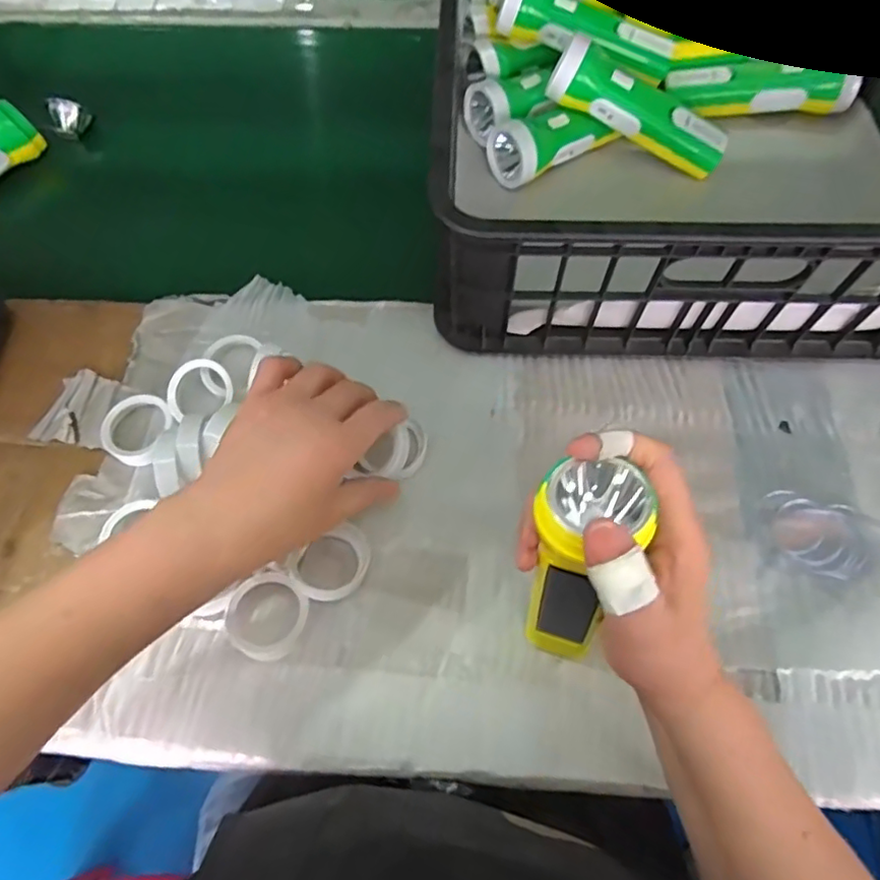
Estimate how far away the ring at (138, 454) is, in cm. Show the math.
Edges: (156, 396), (121, 462)
Physical size ~ 5.7 cm
Size in pixels = sqrt((156 - 121)**2 + (462 - 396)**2) = 75 px
Focal length ~ 590 px
Depth = focal length * physical size / size in pixels = 590 * 5.7 / 75 = 44.8 cm
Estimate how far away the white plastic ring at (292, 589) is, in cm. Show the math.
Edges: (269, 568), (268, 661)
Physical size ~ 6.0 cm
Size in pixels = sqrt((269 - 268)**2 + (661 - 568)**2) = 93 px
Depth = focal length * physical size / size in pixels = 590 * 6.0 / 93 = 38.1 cm
